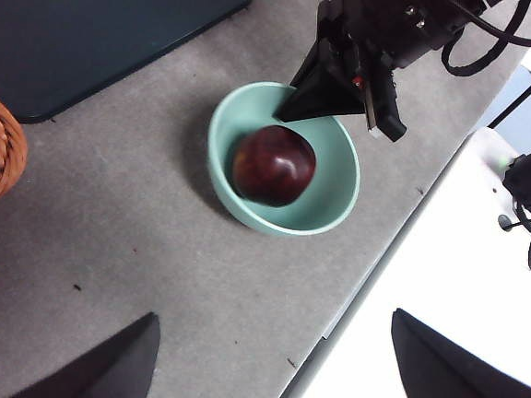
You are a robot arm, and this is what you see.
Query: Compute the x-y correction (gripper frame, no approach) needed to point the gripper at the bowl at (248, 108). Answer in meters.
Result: Left 0.024 meters / up 0.039 meters
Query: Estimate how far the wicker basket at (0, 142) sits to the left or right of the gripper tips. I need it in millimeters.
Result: Left 148 millimeters
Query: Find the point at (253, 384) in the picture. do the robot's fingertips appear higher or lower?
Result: Higher
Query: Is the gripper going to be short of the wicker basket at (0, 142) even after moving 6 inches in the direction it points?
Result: No
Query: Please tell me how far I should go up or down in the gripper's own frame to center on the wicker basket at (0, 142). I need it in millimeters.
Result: Up 32 millimeters
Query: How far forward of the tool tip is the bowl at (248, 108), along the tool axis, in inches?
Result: 9.3 inches
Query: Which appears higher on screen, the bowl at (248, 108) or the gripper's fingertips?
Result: The bowl at (248, 108)
